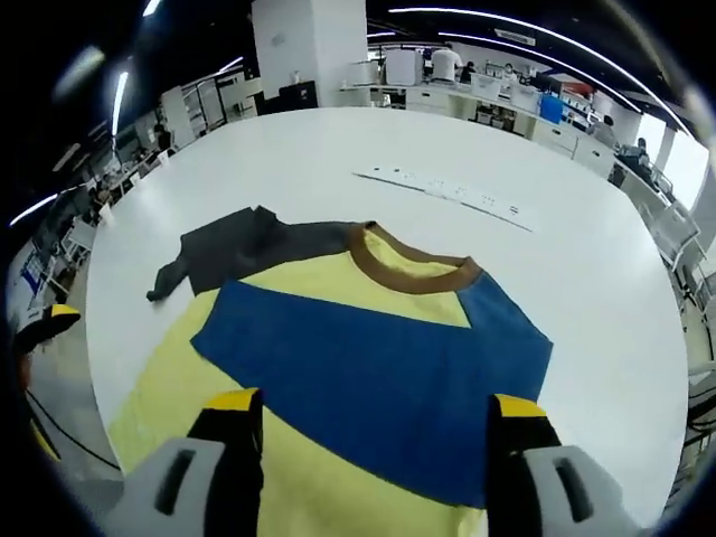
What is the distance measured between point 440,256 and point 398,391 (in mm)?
140

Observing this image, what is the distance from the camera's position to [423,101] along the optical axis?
1587 mm

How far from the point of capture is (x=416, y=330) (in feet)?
0.60

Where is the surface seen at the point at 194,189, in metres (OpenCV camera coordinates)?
(-0.440, -0.240, 0.431)

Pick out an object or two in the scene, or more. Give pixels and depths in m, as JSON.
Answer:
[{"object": "white table", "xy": [336, 145], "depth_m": 0.455}, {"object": "white strip", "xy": [442, 190], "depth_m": 0.316}, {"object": "grey sleeve", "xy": [241, 252], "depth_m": 0.252}, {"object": "brown collar", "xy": [408, 274], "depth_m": 0.217}]

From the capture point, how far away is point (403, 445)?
0.13 meters

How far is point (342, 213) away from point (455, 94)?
6.747 ft

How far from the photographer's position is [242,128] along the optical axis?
32.91 inches

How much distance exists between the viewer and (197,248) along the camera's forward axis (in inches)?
10.39

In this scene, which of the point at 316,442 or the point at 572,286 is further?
the point at 572,286

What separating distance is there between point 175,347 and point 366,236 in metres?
0.24

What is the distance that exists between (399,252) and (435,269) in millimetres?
41

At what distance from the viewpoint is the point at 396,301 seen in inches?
7.89

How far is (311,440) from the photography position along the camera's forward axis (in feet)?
0.44

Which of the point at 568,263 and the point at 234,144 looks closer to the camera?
the point at 568,263

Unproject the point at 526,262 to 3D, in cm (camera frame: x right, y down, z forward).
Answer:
(17.9, -2.7, 22.8)

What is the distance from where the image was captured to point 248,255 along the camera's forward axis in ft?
0.82

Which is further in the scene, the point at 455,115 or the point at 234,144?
the point at 455,115
